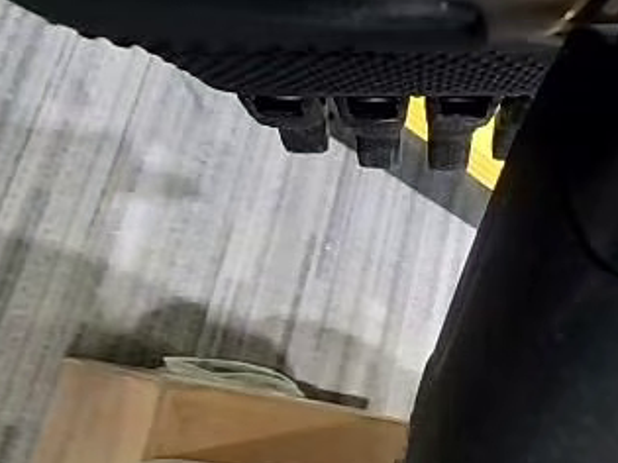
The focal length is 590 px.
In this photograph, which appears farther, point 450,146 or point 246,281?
point 246,281

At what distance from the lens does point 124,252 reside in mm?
640

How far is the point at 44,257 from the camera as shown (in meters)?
0.61

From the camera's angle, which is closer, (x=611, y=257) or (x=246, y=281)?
(x=611, y=257)

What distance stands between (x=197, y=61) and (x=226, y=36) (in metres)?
0.01

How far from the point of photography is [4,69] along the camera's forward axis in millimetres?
589

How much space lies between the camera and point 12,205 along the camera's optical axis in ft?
1.95

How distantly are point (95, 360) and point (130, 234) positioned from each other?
4.80 inches

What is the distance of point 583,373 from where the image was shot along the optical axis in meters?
0.06

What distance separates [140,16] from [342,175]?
727mm

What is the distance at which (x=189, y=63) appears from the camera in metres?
0.08

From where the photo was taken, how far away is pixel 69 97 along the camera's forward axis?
2.013ft

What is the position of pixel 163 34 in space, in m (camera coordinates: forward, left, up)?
(0.065, 0.015, 0.020)

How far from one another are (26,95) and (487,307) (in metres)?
0.61

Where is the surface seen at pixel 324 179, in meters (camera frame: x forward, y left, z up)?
(0.768, -0.021, 0.066)

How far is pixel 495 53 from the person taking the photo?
2.48 inches

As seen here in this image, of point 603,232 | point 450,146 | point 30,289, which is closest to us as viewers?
point 603,232

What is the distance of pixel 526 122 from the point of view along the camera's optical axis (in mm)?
58

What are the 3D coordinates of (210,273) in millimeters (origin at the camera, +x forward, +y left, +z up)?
(686, 102, -45)

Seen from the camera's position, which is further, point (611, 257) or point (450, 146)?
point (450, 146)

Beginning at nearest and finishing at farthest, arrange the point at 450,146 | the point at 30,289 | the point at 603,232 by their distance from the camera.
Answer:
the point at 603,232 → the point at 450,146 → the point at 30,289

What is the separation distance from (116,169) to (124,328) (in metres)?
0.16

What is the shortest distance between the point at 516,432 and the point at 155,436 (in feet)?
1.19
